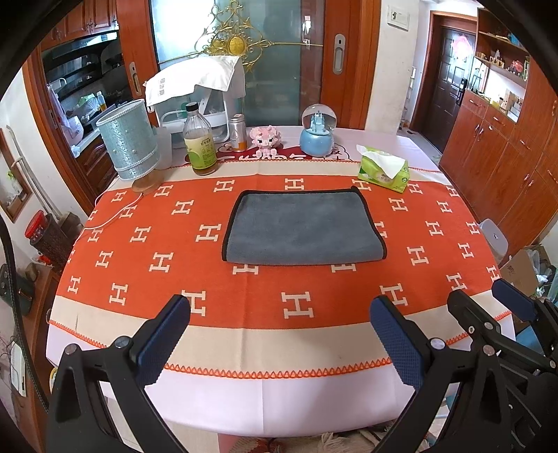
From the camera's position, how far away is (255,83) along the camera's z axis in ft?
2.121

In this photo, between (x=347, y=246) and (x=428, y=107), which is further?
(x=428, y=107)

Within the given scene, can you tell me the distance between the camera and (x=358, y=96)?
0.640 meters

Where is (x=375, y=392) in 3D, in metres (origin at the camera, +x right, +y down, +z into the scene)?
(0.147, 0.235, 0.233)

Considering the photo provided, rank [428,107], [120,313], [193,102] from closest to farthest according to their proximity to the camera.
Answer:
[120,313] → [193,102] → [428,107]

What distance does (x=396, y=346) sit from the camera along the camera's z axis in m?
0.078

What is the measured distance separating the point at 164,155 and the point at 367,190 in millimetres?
584

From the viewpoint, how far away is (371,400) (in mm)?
227

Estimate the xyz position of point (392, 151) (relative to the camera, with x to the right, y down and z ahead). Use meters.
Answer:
(0.409, -0.302, 0.643)

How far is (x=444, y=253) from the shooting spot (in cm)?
37.8

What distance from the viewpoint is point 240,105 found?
0.691 m

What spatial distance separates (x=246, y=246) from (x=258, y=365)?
0.649 ft

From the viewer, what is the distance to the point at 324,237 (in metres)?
0.393

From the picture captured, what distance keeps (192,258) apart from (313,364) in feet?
0.929

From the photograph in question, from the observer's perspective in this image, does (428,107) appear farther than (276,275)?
Yes

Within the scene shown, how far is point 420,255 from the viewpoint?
0.380 meters

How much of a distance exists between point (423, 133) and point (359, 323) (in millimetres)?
3466
